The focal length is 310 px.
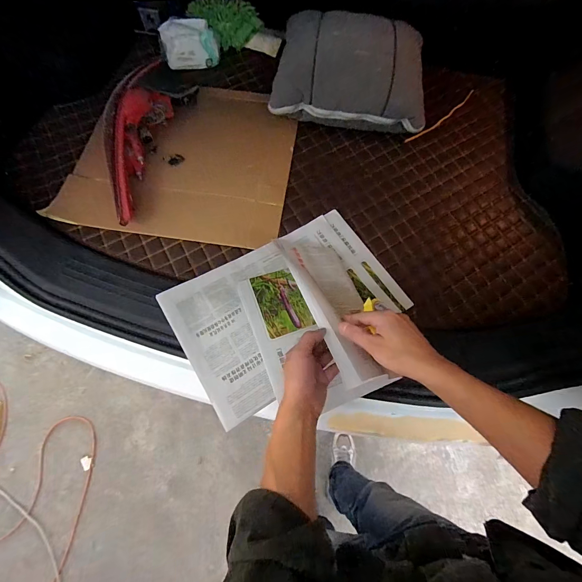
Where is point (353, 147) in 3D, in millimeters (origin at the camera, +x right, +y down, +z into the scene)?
(154, -357, 764)

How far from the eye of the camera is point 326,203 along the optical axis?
71.0cm

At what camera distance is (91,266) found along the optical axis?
0.61m

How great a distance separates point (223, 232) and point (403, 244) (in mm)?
395

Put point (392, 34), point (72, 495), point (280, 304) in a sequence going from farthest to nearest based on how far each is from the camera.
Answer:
point (72, 495)
point (392, 34)
point (280, 304)

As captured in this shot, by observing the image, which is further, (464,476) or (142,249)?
(464,476)

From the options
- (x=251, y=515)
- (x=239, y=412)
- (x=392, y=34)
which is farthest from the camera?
(x=392, y=34)

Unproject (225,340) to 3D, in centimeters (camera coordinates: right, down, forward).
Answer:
(-12.0, 9.1, 56.6)

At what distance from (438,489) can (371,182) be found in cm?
119.5

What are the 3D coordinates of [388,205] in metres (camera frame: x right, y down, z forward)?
(0.225, -0.198, 0.711)

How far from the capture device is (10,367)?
1.33 meters

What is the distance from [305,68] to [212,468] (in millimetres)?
1346

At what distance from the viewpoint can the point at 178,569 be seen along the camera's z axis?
1.09m

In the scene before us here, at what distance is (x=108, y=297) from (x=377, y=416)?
0.57 meters

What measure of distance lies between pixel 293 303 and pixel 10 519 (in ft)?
4.72

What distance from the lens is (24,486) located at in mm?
1180

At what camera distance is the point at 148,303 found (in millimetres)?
604

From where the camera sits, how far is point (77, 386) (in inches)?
52.72

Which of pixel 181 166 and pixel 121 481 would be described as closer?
pixel 181 166

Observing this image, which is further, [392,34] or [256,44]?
[256,44]

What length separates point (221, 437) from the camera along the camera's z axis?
4.065 ft

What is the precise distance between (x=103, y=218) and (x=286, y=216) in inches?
15.54

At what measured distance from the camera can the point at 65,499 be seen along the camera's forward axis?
1.16 m
